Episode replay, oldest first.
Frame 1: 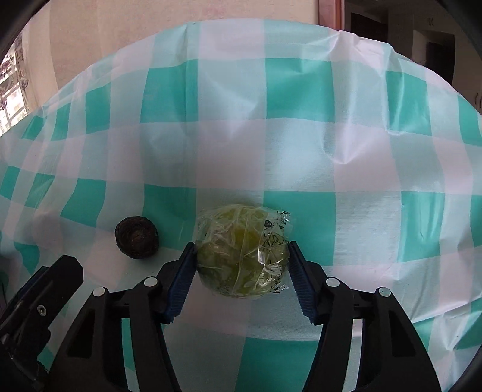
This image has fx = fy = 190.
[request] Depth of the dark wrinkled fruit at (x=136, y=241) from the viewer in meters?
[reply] 0.135 meters
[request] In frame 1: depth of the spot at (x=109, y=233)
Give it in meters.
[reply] 0.157 meters
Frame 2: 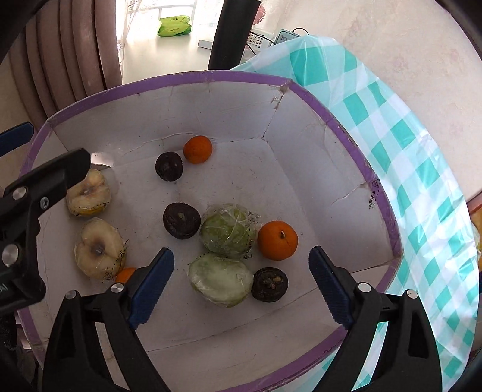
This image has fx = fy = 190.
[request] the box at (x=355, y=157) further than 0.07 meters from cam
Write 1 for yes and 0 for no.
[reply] 1
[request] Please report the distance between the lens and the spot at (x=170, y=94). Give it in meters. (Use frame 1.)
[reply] 0.139 meters
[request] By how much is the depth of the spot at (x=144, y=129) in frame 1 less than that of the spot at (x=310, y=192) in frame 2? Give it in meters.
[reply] 0.089 meters
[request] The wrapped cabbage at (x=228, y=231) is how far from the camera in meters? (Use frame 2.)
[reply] 0.177 meters
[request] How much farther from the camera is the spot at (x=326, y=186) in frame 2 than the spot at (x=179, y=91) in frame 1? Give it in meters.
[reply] 0.076 meters
